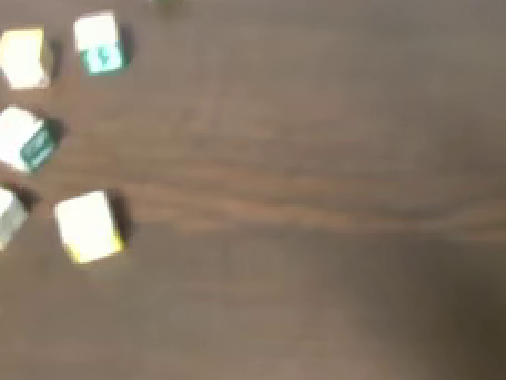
In the real world, how wide is the yellow cube @ (85, 214)?
(1) 3.5 cm
(2) 1.9 cm
1
What's the camera's distance to the yellow cube @ (85, 214)?
(1) 24.9 cm
(2) 46.4 cm
2
